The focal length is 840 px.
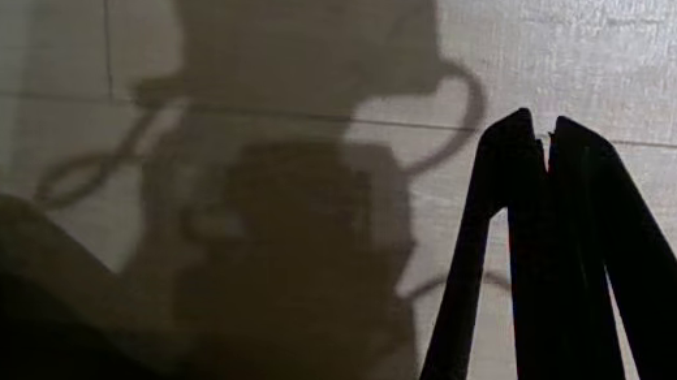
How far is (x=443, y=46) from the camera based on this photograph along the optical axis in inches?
18.03

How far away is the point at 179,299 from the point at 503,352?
199mm

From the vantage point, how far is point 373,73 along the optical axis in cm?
46.9

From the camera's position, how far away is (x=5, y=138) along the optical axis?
1.684 ft

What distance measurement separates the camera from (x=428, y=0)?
452 mm

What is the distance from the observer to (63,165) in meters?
0.51

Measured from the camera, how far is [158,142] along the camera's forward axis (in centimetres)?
50.0

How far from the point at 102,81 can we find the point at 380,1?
162 mm

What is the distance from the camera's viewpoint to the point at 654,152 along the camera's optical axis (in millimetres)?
457

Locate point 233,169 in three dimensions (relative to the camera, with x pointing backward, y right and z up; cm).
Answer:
(-49.9, -5.7, 1.2)

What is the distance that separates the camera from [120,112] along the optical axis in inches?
19.63

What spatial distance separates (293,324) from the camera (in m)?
0.52

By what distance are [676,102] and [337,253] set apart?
214 millimetres

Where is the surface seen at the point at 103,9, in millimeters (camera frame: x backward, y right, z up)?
(-481, -125, 99)

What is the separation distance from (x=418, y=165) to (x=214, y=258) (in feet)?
0.44

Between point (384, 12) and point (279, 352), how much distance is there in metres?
0.22

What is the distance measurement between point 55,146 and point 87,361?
0.13 metres

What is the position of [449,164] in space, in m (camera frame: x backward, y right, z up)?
(-0.478, 0.065, 0.015)
